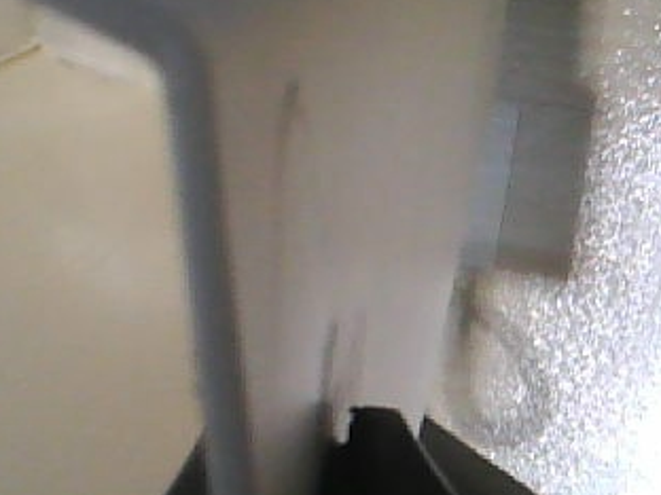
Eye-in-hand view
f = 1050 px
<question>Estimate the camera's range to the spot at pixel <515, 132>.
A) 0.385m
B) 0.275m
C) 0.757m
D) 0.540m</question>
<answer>C</answer>
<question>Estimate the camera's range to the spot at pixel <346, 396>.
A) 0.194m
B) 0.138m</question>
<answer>B</answer>
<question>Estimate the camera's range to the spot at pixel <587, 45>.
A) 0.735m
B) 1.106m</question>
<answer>A</answer>
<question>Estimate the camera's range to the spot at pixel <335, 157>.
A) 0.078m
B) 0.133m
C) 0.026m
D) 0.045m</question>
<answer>B</answer>
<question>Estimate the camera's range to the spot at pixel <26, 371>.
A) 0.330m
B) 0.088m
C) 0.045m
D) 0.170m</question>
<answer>A</answer>
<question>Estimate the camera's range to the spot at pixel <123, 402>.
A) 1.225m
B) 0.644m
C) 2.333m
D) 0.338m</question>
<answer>D</answer>
